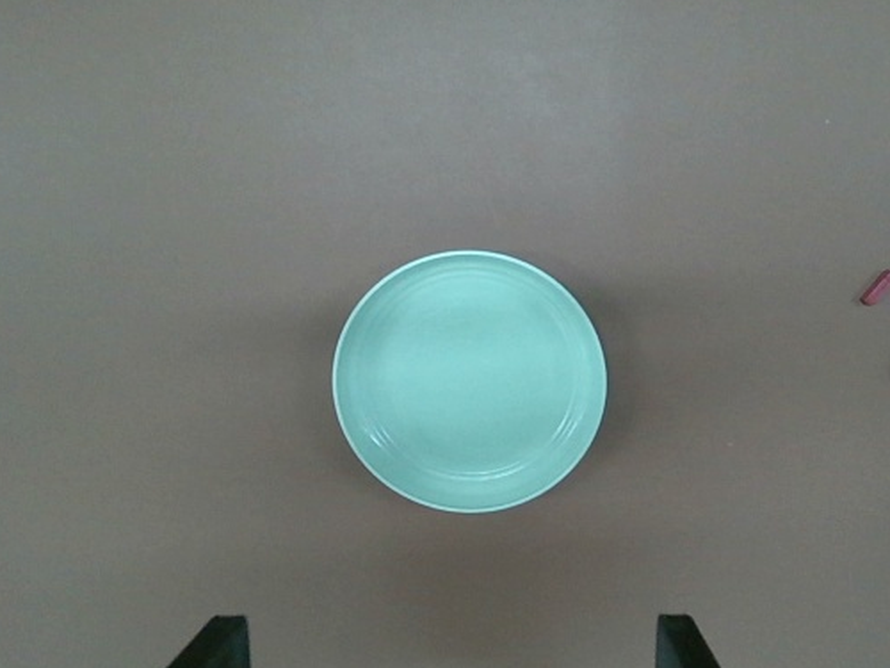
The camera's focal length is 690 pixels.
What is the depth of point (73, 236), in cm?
48.9
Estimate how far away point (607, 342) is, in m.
0.52
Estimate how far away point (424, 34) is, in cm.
46.0
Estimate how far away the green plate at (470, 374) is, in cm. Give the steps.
Actual size: about 19.6 cm
Opposite edges: (333, 382), (606, 382)
Apparent size = 606 - 333 = 273 px
Distance from the camera = focal length * actual size / apparent size = 690 * 19.6 / 273 = 49.5 cm
